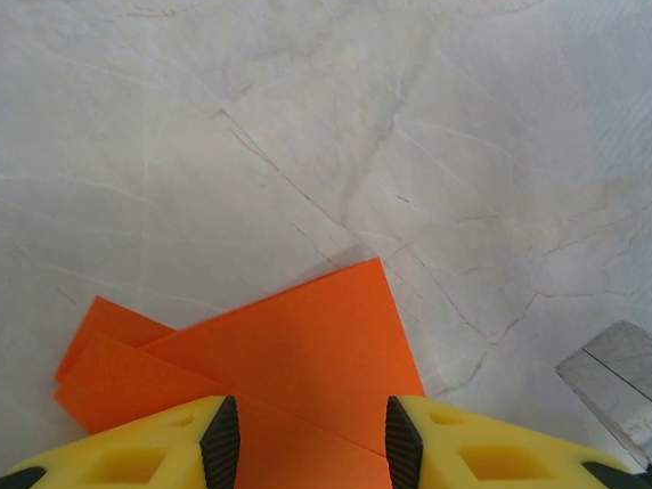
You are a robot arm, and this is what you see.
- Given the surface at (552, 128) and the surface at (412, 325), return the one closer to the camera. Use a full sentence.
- From the camera's viewpoint, the closer of the surface at (552, 128) and the surface at (412, 325) is the surface at (412, 325).
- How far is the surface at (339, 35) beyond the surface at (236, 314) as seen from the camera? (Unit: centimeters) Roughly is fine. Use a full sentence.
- The additional distance from the camera to the surface at (339, 35), beyond the surface at (236, 314), is 3 centimetres.
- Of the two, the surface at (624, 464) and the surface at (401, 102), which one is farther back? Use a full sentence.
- Comparing the surface at (624, 464) with the surface at (401, 102), the object at greater depth is the surface at (624, 464).
